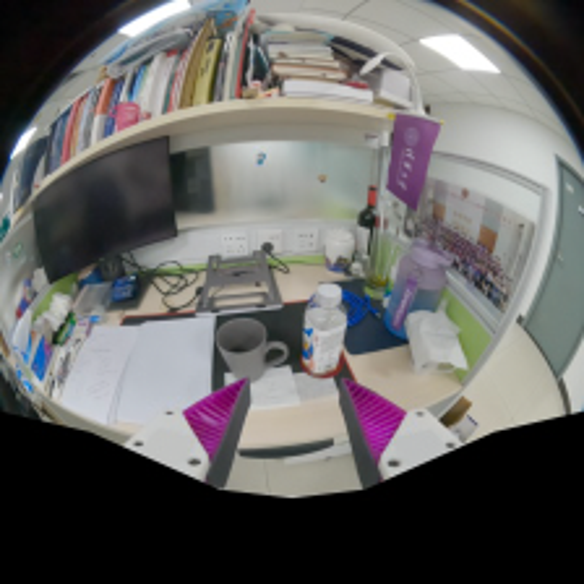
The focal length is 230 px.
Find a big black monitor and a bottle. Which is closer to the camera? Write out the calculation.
Big black monitor: pixel (113, 204), depth ~ 45.4 cm
Bottle: pixel (324, 319), depth ~ 33.5 cm
Compare the depths: 33.5 < 45.4
Answer: bottle
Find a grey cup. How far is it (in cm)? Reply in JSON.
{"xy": [243, 345], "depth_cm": 41.8}
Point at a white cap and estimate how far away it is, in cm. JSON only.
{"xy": [327, 295], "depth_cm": 32.2}
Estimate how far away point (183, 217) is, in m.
0.65
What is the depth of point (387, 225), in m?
0.56
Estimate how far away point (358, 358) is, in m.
0.44
